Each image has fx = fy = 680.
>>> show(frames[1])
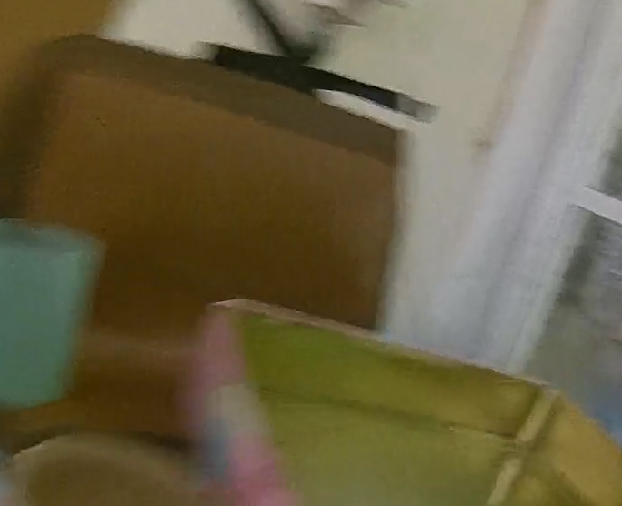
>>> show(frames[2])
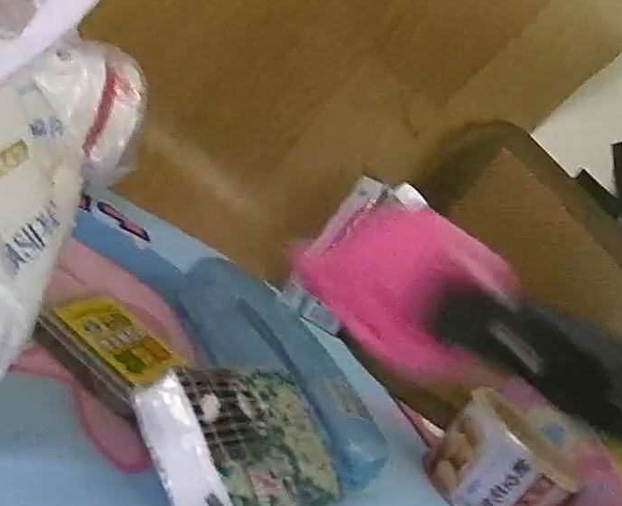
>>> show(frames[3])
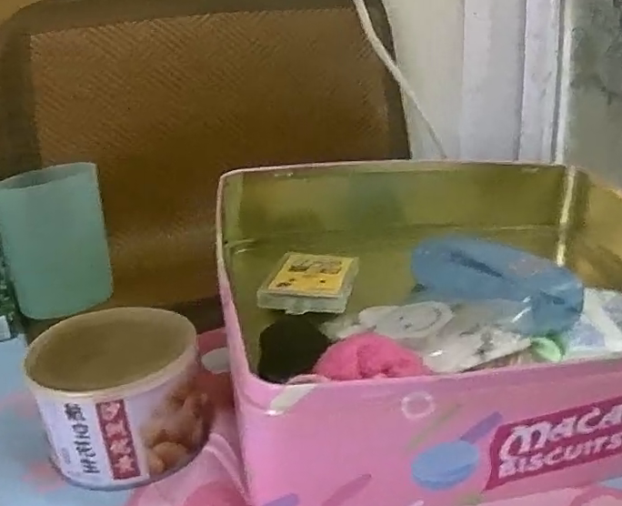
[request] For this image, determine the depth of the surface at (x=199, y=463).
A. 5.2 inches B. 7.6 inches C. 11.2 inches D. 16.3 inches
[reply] C. 11.2 inches
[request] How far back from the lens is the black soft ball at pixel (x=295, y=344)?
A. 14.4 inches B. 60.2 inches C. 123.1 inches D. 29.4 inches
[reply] A. 14.4 inches
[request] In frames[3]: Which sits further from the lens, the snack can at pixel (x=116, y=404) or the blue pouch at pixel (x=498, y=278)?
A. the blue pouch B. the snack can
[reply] A. the blue pouch
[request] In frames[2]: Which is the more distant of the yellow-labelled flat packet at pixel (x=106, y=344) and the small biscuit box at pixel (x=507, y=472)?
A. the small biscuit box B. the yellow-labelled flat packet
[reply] A. the small biscuit box
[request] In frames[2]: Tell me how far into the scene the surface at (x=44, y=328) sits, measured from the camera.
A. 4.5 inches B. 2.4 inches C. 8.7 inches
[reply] C. 8.7 inches
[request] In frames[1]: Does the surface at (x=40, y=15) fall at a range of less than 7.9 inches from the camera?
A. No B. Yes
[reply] A. No
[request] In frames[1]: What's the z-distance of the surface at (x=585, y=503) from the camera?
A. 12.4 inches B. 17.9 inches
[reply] B. 17.9 inches
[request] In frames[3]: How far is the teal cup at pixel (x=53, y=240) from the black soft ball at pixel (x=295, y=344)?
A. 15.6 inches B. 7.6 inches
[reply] B. 7.6 inches
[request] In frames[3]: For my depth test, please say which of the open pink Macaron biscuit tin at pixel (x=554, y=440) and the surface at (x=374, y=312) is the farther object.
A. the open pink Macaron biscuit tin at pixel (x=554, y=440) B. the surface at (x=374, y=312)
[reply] B. the surface at (x=374, y=312)
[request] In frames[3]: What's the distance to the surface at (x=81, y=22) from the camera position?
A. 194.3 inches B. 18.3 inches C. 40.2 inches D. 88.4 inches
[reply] B. 18.3 inches
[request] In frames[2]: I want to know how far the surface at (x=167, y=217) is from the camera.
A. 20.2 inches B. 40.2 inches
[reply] A. 20.2 inches
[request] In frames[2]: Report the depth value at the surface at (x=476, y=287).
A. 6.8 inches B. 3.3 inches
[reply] A. 6.8 inches
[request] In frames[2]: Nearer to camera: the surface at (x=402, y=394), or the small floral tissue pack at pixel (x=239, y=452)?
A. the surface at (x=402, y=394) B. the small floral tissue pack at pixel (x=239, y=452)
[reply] B. the small floral tissue pack at pixel (x=239, y=452)
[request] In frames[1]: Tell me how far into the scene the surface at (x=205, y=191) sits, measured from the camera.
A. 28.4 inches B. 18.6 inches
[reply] B. 18.6 inches
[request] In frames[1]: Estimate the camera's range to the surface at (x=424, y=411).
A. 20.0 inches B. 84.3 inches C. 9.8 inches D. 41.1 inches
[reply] A. 20.0 inches
